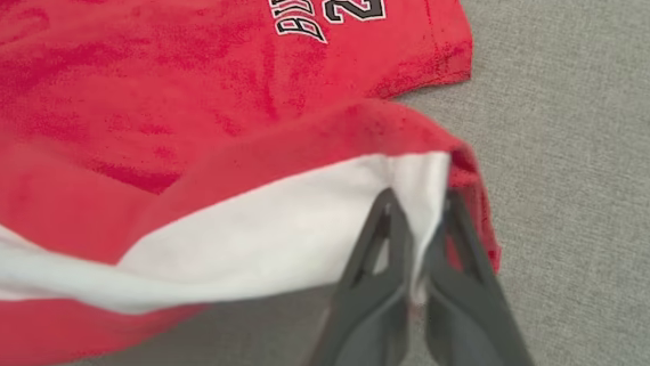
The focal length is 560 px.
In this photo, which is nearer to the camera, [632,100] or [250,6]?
[632,100]

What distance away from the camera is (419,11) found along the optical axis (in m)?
0.281

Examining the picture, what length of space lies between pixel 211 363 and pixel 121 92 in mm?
136

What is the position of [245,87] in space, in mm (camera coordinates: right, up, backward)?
(-38, 47, -279)

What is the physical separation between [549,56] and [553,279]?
0.370ft

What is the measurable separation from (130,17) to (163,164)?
0.085 meters

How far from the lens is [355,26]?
0.928ft

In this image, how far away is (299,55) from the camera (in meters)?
0.278

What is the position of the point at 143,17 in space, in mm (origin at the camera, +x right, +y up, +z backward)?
(-91, 84, -292)

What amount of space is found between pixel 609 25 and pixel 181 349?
0.257m

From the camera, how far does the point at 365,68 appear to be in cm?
27.2

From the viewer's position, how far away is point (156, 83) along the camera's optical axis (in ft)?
0.937

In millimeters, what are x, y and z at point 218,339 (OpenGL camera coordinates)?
(-44, -65, -246)

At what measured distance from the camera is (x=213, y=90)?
0.921ft

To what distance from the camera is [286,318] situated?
0.794ft

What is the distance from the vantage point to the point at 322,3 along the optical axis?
289 mm

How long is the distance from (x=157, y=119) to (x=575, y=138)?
0.649 ft

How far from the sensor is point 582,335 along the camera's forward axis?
0.726ft
